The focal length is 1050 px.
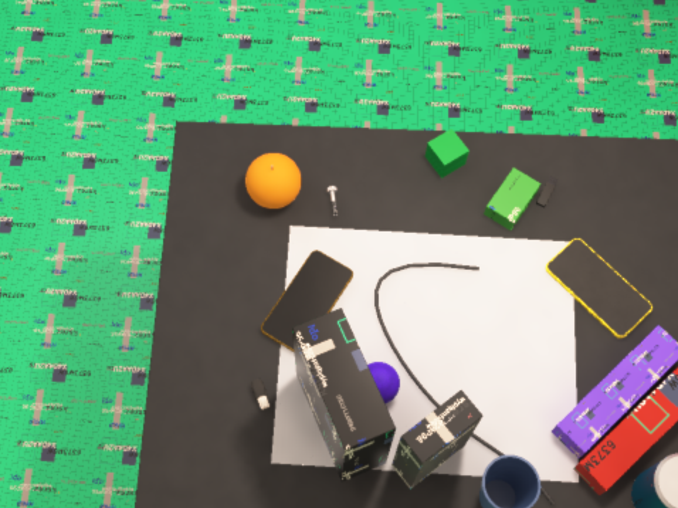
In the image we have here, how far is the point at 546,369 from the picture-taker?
142.6cm

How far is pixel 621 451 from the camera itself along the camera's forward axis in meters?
1.346

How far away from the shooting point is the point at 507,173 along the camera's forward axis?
5.040 feet

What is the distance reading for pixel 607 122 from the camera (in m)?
2.368

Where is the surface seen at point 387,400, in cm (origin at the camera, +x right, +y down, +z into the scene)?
(6.4, 19.2, 137.3)

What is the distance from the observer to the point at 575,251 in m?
1.482

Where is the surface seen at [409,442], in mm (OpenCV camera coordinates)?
(81, 216, 1206)

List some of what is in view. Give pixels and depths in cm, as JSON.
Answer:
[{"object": "phone", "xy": [307, 297], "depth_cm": 145.2}, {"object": "box", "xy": [643, 427], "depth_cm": 135.8}]

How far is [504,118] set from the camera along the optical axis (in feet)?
7.770

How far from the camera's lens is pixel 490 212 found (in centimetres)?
149.3

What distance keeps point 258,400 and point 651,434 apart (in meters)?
0.512

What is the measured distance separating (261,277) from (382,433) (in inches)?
14.69

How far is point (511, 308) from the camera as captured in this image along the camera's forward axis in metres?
1.458

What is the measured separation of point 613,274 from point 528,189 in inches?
6.60

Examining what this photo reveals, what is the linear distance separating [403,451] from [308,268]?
0.327 m
